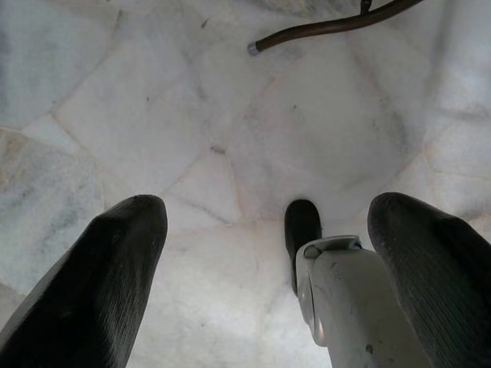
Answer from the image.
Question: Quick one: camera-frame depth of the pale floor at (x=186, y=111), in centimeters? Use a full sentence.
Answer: From the lens, the pale floor at (x=186, y=111) is about 69.3 cm away.

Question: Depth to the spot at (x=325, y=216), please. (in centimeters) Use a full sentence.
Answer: Measured from the camera, the spot at (x=325, y=216) is 65.7 cm away.

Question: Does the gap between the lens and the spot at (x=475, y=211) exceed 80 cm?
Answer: nope

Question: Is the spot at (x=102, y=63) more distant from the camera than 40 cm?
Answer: yep

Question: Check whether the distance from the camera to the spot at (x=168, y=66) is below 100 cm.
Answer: yep

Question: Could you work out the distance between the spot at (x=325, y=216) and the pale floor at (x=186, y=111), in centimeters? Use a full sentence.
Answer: The estimated distance from the pale floor at (x=186, y=111) to the spot at (x=325, y=216) is 36.3 cm.

